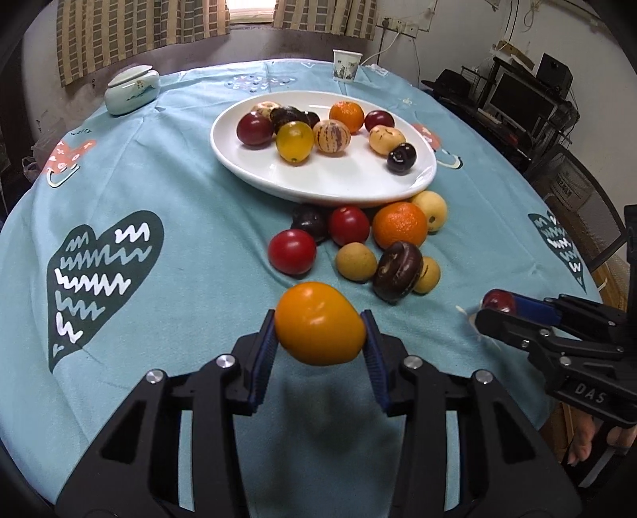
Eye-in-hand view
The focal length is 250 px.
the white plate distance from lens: 9.1 inches
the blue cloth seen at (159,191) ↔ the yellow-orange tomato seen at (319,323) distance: 8.3 inches
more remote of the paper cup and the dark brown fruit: The paper cup
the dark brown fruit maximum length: 1.7 inches
